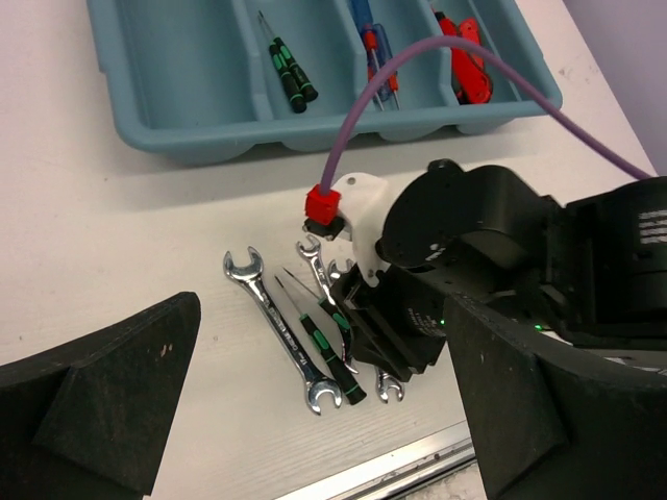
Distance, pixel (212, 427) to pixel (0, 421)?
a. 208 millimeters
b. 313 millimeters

b

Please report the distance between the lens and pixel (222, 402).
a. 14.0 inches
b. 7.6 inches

a

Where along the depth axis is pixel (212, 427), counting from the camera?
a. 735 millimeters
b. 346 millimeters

b

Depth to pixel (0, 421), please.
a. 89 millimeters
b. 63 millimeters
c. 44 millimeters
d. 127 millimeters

b

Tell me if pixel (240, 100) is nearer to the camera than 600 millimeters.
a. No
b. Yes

b

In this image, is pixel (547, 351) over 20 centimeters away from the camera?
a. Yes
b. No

b

